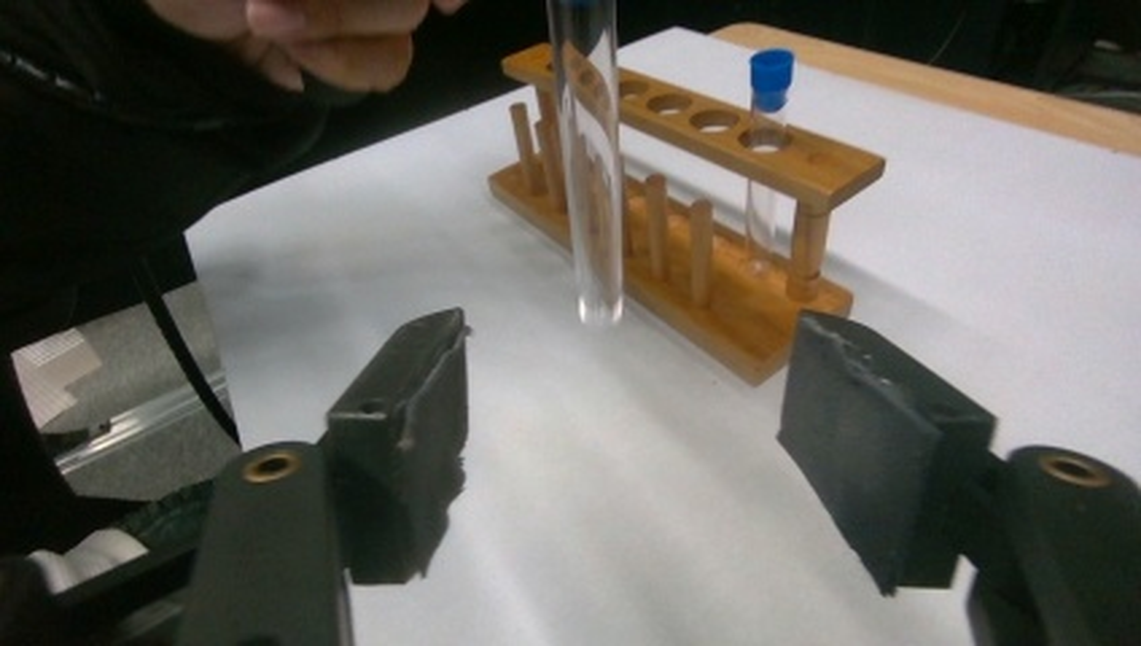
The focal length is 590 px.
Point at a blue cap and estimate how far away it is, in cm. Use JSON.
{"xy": [770, 63], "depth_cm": 22.1}
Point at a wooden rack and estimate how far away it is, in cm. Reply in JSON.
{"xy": [730, 305], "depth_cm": 28.1}
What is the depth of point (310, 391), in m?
0.30
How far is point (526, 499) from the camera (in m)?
0.24
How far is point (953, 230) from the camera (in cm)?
32.0
